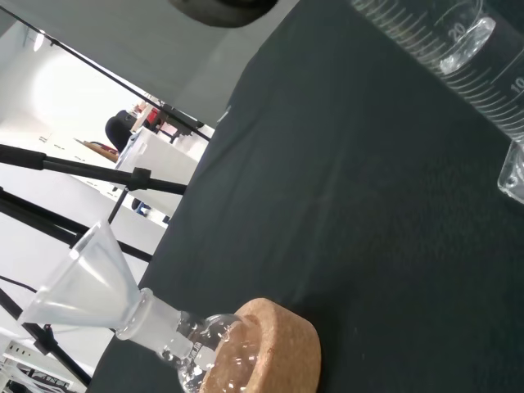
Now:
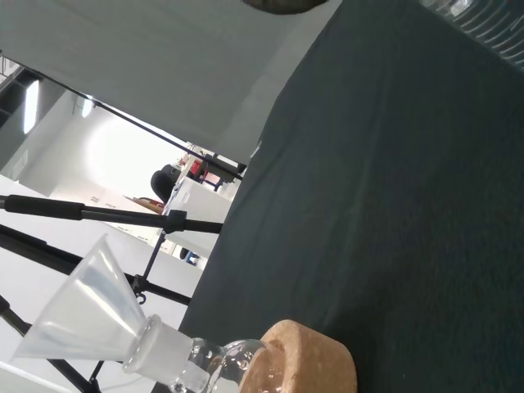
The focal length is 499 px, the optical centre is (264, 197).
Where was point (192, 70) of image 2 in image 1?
[162, 22]
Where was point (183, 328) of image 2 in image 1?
[143, 285]
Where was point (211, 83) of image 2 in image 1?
[180, 37]
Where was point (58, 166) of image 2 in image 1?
[5, 101]
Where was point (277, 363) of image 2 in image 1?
[251, 336]
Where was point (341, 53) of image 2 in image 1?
[319, 34]
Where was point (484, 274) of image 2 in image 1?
[439, 279]
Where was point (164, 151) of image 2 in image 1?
[120, 95]
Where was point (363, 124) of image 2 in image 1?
[338, 115]
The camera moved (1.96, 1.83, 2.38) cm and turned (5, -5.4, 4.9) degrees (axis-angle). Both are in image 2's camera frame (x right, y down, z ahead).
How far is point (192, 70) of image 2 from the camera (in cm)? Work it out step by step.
Same point in image 1: (162, 22)
Lens distortion: small
With the camera's turn undone = (162, 22) rotated by (-5, 5.4, -4.9) degrees = (200, 79)
Parallax in y = 79 − 70 = 9 px, too small to triangulate
Depth by eye ≈ 134.3 cm
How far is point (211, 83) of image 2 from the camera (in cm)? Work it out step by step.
Same point in image 1: (180, 37)
Lens distortion: small
With the camera's turn undone = (180, 37) rotated by (-5, 5.4, -4.9) degrees = (218, 91)
Parallax in y = 91 − 83 = 8 px, too small to triangulate
Depth by eye ≈ 136.4 cm
